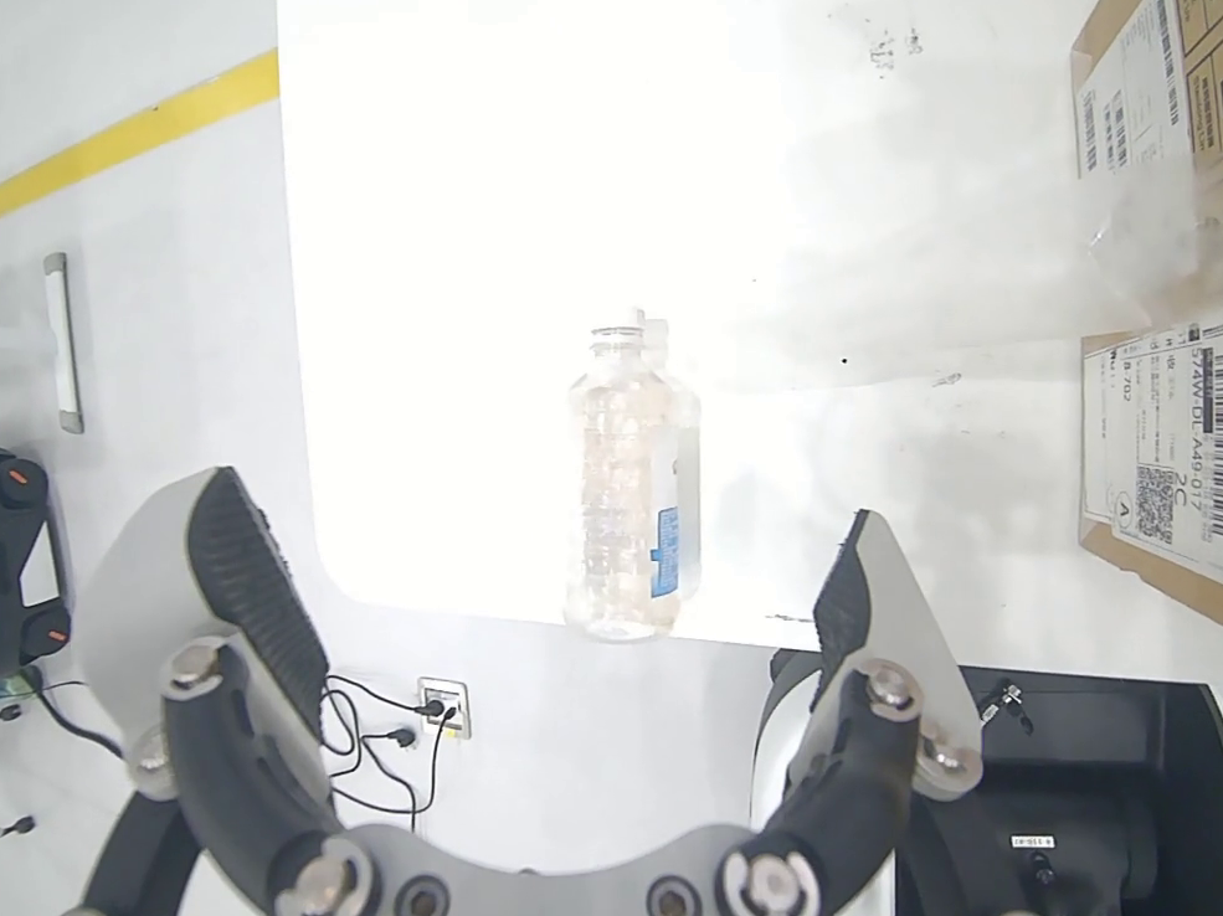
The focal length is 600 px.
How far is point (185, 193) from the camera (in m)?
1.261
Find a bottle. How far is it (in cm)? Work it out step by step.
Pixel: (623, 575)
Endpoints: (622, 317), (622, 641)
Apparent size = 641 - 317 = 324 px
Real size ≈ 17.4 cm
Distance = focal length * real size / apparent size = 600 * 17.4 / 324 = 32.2 cm
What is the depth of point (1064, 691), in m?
0.620
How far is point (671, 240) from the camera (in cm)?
33.9
